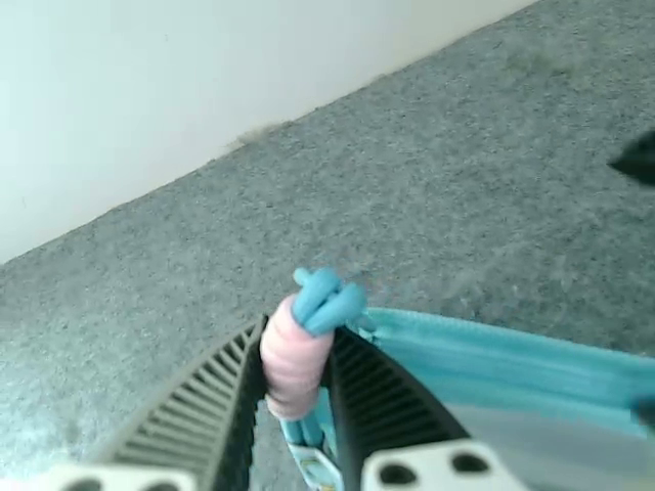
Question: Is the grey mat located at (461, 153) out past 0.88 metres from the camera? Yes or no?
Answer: No

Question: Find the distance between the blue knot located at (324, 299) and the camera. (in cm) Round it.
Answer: Roughly 9 centimetres from the viewpoint.

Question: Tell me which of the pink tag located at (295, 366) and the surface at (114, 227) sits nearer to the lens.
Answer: Closer: the pink tag located at (295, 366)

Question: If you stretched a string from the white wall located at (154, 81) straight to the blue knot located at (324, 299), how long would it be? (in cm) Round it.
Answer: That's roughly 37 centimetres.

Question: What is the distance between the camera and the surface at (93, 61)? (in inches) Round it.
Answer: Roughly 15 inches.

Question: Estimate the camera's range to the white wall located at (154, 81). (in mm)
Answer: Looks like 401 millimetres.

